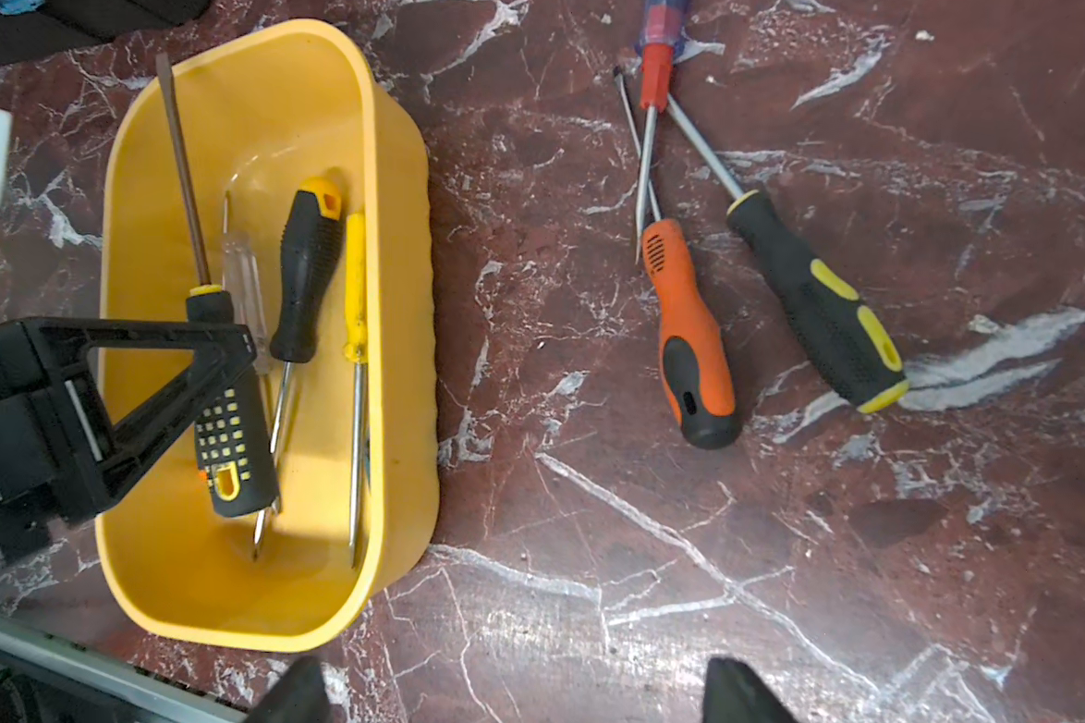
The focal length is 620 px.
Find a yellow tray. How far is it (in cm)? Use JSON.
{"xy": [289, 113], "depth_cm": 32.9}
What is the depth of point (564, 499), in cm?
27.0
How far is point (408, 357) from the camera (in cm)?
26.4
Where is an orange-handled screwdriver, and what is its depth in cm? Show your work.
Location: (689, 340)
Edges: (650, 189), (714, 448)
Size in the image = √((714 − 650)² + (448 − 189)²) = 267 px
Physical size ≈ 10.1 cm
Distance from the camera = focal length × physical size ÷ size in the image = 620 × 10.1 ÷ 267 = 23.5 cm
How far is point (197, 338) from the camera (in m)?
0.26
